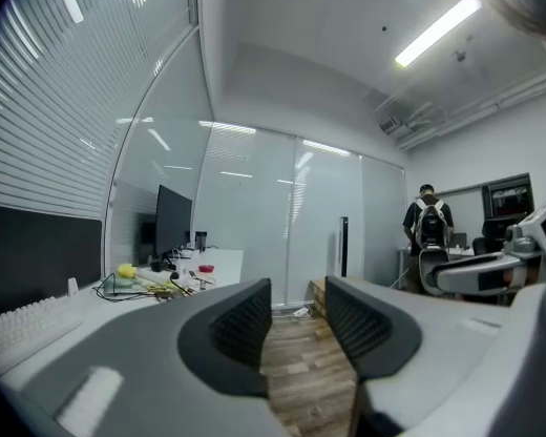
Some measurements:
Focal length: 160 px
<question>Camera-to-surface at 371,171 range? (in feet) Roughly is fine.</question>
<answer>Roughly 8 feet</answer>
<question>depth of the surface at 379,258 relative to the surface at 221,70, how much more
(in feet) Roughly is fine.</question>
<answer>Roughly 3 feet</answer>
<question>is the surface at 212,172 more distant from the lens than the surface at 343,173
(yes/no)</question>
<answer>No</answer>
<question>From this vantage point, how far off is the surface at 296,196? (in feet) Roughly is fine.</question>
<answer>Roughly 7 feet</answer>
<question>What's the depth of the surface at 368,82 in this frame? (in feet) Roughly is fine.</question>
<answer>Roughly 6 feet</answer>
